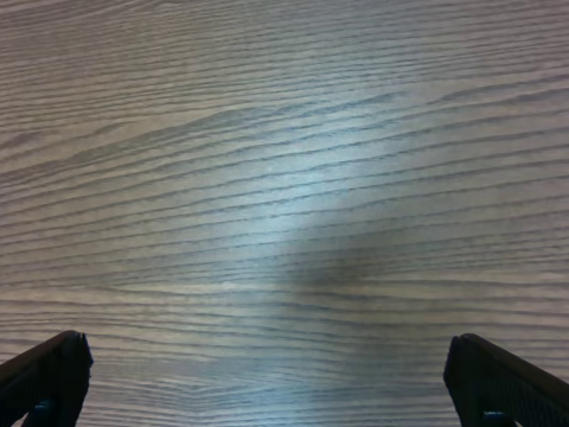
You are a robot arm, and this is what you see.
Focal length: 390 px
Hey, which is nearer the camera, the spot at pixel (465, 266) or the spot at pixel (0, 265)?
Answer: The spot at pixel (465, 266).
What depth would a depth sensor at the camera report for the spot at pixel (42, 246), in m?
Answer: About 0.284 m.
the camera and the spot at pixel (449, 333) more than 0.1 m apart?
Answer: Yes.
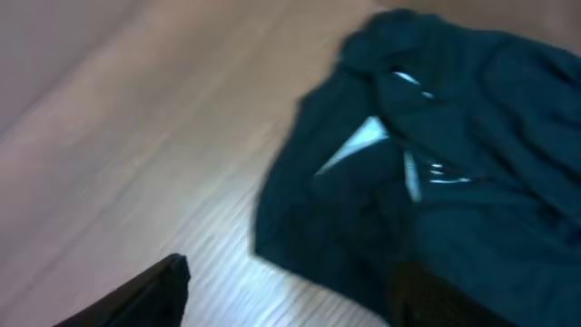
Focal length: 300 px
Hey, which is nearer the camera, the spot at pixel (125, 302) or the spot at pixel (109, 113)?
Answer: The spot at pixel (125, 302).
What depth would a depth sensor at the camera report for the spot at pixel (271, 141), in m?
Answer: About 0.340 m.
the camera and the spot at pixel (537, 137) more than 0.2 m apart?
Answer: Yes.
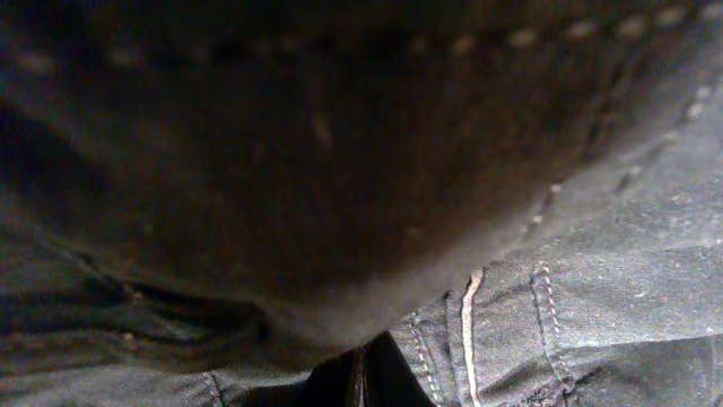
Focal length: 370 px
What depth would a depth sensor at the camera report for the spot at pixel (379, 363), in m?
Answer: About 0.067 m.
